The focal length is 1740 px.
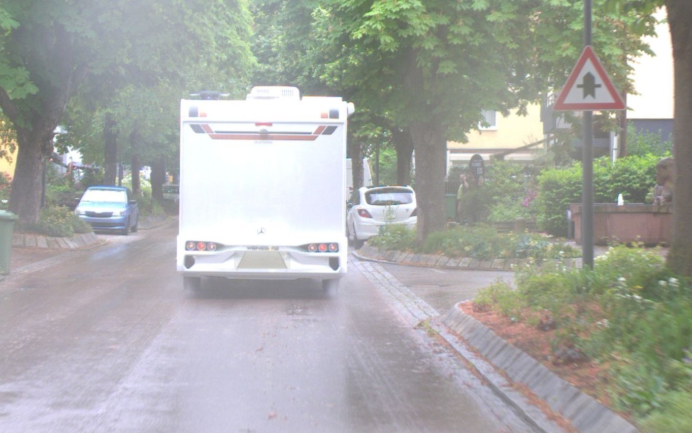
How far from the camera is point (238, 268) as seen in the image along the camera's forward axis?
22390 mm

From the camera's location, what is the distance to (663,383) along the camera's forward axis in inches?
409

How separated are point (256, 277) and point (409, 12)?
824 cm

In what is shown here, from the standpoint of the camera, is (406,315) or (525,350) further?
(406,315)

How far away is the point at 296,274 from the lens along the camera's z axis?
73.5 ft

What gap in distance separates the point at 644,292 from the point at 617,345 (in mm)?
2253

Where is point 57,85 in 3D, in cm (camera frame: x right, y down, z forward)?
(-676, -304, 4052)

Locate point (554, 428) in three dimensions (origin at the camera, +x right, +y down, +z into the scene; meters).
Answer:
(1.29, 1.31, 10.86)

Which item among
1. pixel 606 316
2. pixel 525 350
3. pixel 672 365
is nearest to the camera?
pixel 672 365

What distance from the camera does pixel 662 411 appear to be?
32.2 feet

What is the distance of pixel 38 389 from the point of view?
12760 millimetres

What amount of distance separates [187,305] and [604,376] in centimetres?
1003

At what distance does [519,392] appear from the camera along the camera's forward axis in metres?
12.7

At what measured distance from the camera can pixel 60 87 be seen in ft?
133

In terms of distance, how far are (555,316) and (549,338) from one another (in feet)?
6.22

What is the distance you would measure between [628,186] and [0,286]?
2144cm

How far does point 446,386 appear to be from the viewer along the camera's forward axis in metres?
13.3

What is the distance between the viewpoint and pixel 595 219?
39.0 meters

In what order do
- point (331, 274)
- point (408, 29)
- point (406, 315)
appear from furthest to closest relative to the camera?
point (408, 29) > point (331, 274) > point (406, 315)

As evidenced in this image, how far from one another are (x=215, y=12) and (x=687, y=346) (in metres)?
27.7

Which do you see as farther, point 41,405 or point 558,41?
point 558,41

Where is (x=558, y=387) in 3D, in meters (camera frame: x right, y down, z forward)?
(1.50, 1.19, 12.32)

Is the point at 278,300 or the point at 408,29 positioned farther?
the point at 408,29
